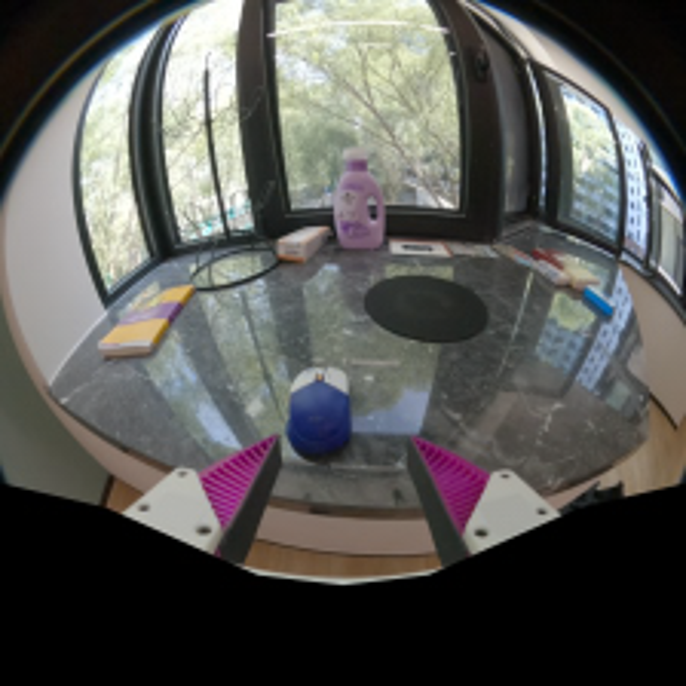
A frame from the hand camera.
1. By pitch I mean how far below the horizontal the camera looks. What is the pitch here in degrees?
~39°
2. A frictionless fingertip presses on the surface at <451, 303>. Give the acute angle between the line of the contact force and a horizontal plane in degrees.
~90°
